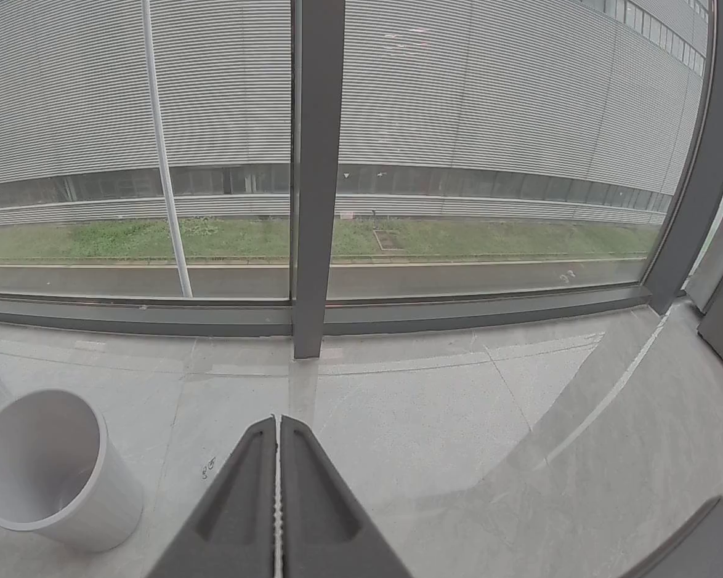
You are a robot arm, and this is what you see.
<question>Next: the spot at pixel (510, 297) or the spot at pixel (327, 28), which is closer to the camera?</question>
<answer>Of the spot at pixel (327, 28) and the spot at pixel (510, 297), the one nearer the lens is the spot at pixel (327, 28).</answer>
<question>Next: the spot at pixel (334, 32) or the spot at pixel (132, 294), which is closer to the camera?</question>
<answer>Of the spot at pixel (132, 294) and the spot at pixel (334, 32), the one nearer the lens is the spot at pixel (334, 32).</answer>
<question>Next: the spot at pixel (334, 43) or the spot at pixel (342, 462), which is closer to the camera?</question>
<answer>Of the spot at pixel (342, 462) and the spot at pixel (334, 43), the one nearer the lens is the spot at pixel (334, 43).</answer>
